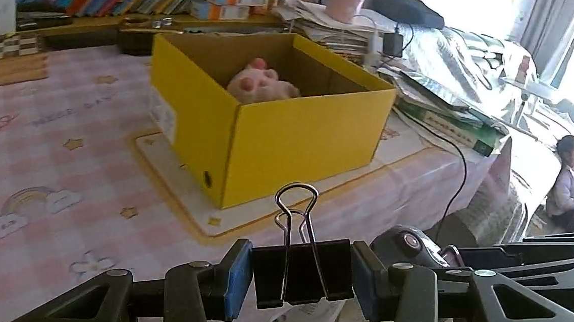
Quick one: is the yellow box at x=241, y=153 farther from the lens than the plush, or closer?
closer
Is the yellow box at x=241, y=153 under 15 cm wide?
no
Using the plush as the origin, is the yellow box at x=241, y=153 up or down along the image's vertical axis?
down
